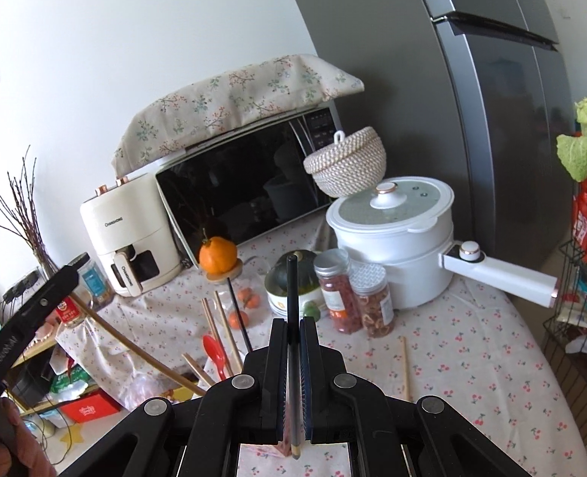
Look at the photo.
Question: Please determine how far apart pixel x=481, y=361 and pixel x=314, y=283 are. [centimeters] Reply in plain English.
Answer: The straight-line distance between pixel x=481, y=361 and pixel x=314, y=283 is 33.8 cm.

Question: Find the worktop and give the pixel.
Answer: x=462, y=358

Question: Where in the image do you see a white pot, and how far from the camera (in centimeters)?
Answer: x=398, y=237, 40.0 cm

Question: Say the depth of pixel x=482, y=319. [centimeters] Reply in plain English.
Answer: The distance from the camera to pixel x=482, y=319 is 38.6 cm.

